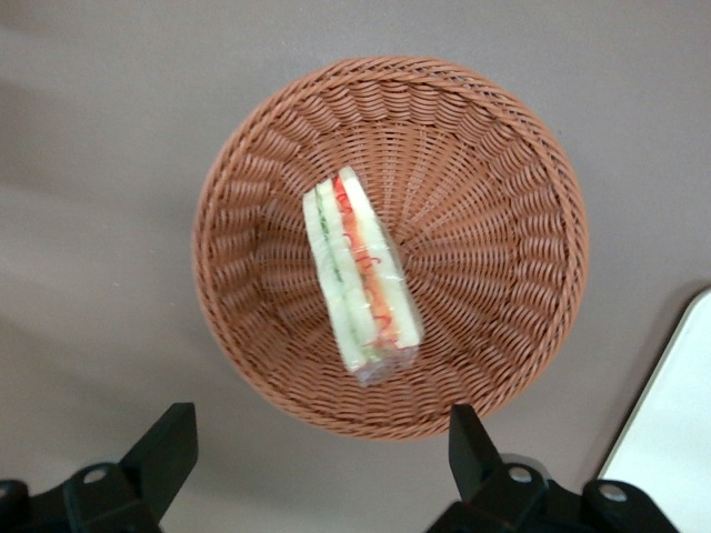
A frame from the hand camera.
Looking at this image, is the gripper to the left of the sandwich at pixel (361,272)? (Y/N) Y
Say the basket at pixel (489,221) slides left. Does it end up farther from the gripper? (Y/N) N
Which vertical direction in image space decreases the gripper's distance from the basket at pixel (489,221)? up
